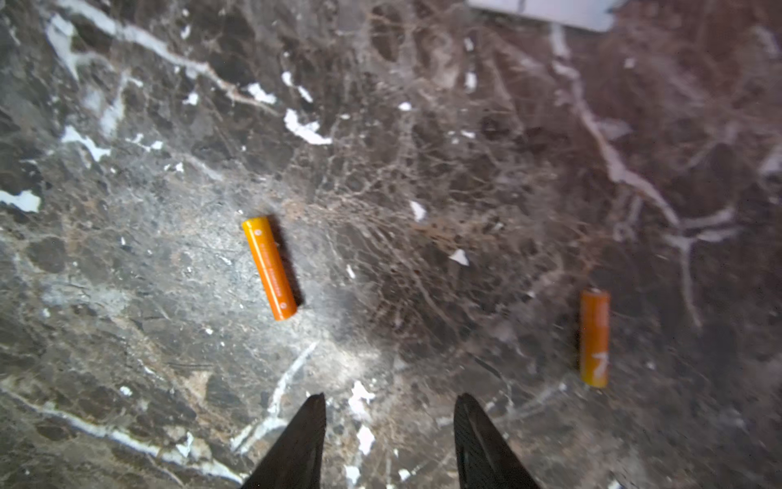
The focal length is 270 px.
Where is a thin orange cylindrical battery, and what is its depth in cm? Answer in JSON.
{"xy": [596, 299], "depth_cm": 12.2}
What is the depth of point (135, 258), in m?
0.12
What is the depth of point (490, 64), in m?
0.11
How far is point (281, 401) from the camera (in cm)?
13.7
